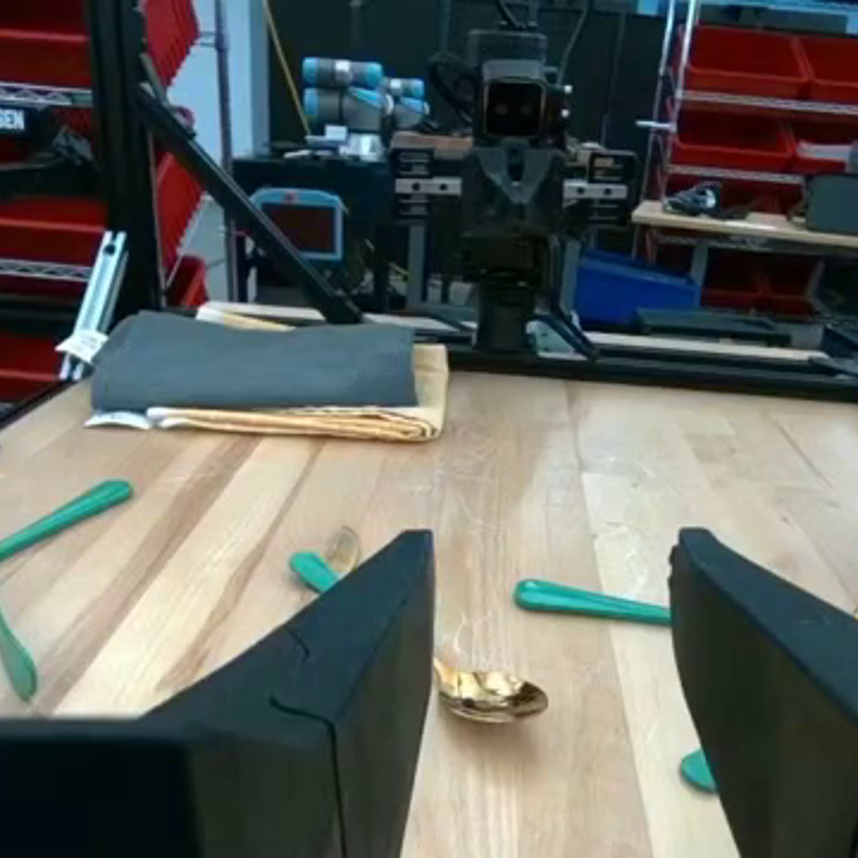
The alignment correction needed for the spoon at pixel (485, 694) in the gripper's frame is 0.8 cm to the left and 14.9 cm down.
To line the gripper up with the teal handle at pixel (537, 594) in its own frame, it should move 2.0 cm to the right and 15.9 cm down.
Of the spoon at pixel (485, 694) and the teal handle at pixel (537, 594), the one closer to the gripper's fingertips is the spoon.
